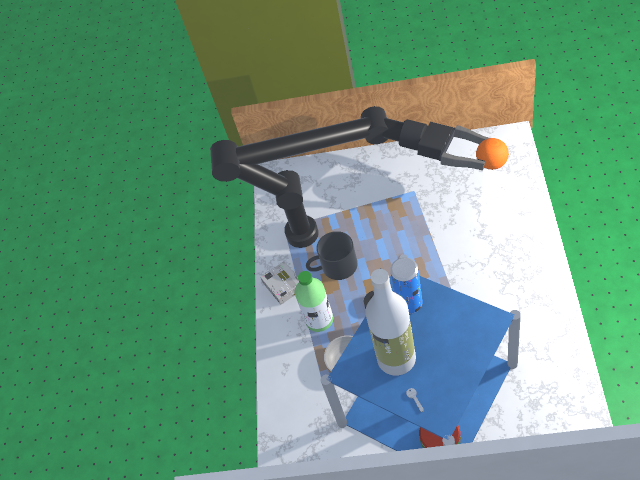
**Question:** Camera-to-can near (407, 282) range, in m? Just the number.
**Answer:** 1.56

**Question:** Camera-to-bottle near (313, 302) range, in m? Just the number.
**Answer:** 1.82

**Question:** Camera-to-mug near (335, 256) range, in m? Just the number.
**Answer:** 2.04

